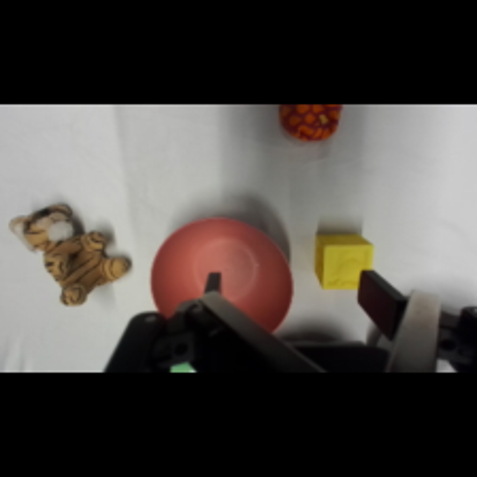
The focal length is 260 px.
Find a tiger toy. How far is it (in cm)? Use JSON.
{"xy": [79, 265], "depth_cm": 34.4}
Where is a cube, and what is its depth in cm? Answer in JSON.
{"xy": [341, 260], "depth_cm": 30.5}
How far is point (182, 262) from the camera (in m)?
0.350
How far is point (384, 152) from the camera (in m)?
0.314
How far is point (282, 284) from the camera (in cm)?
33.0
